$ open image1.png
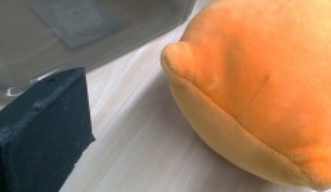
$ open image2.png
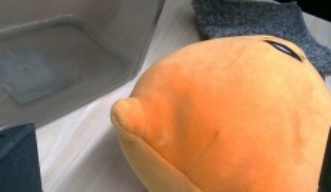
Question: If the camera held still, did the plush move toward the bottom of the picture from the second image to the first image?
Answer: No

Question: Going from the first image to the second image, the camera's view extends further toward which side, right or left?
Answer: Right

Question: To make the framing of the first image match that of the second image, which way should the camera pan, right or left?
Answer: Right

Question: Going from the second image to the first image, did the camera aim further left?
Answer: Yes

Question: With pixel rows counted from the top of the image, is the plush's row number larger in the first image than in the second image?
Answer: No

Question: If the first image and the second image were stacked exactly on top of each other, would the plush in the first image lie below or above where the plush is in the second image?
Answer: Above

